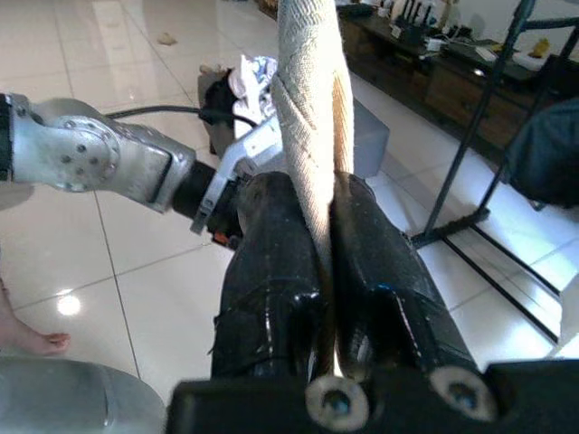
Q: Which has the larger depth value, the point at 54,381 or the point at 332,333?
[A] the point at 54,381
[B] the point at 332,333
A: [A] the point at 54,381
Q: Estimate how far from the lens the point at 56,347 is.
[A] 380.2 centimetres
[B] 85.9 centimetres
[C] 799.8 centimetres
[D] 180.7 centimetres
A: [B] 85.9 centimetres
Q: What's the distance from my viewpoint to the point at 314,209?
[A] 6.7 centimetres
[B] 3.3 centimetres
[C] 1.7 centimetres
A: [A] 6.7 centimetres
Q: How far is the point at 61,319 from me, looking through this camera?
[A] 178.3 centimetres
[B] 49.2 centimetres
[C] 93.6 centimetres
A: [C] 93.6 centimetres
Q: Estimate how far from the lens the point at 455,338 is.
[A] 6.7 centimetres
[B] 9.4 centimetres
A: [A] 6.7 centimetres
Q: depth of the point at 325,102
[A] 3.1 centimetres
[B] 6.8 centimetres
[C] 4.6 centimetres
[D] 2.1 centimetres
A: [B] 6.8 centimetres
